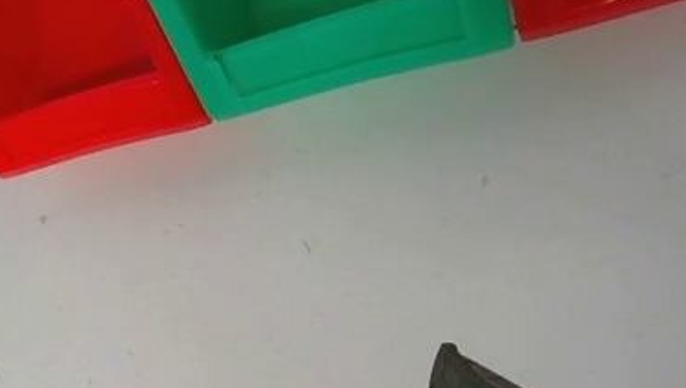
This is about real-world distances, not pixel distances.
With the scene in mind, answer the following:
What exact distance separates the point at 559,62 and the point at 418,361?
0.124m

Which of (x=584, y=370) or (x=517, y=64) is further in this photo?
(x=517, y=64)

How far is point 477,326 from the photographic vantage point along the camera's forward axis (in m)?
0.307

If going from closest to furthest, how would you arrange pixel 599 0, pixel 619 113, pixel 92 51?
1. pixel 599 0
2. pixel 619 113
3. pixel 92 51

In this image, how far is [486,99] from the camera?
323 millimetres

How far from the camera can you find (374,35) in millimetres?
298

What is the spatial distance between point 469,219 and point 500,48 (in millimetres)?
64

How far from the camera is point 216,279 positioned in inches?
13.61

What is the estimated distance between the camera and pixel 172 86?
32.1cm

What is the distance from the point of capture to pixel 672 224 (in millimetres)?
293

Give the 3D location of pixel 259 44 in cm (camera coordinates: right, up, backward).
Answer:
(-3.3, 5.6, -30.4)

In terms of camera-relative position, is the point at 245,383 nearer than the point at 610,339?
No

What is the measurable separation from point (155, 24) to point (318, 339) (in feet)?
0.465

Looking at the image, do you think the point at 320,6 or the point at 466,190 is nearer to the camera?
the point at 466,190

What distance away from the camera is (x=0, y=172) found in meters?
0.359

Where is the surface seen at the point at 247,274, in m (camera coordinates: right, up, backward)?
(-0.043, -0.035, -0.341)

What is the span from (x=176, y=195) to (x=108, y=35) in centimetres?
9.2

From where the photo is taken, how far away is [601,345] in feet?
0.958

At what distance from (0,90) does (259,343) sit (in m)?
0.174

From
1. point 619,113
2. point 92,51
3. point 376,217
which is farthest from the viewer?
point 92,51

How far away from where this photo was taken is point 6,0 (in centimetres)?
38.0

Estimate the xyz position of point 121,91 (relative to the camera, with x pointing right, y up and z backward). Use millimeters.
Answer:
(-93, 43, -323)

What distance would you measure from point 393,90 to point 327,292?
87 mm
